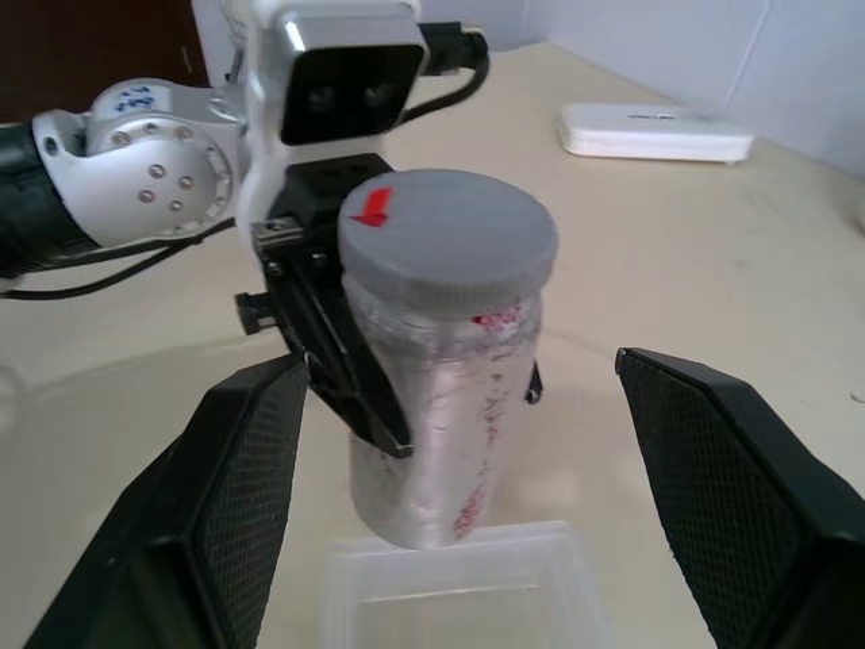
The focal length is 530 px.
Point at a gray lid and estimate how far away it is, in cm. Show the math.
Location: (464, 244)
Endpoints: (339, 242), (557, 242)
Apparent span = 557 - 339 = 218 px
True span ≈ 4.6 cm
Depth = focal length · true span / apparent span = 530 · 4.6 / 218 = 11.2 cm
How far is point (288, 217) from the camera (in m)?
0.168
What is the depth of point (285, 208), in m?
0.174
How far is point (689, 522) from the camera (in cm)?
7.7
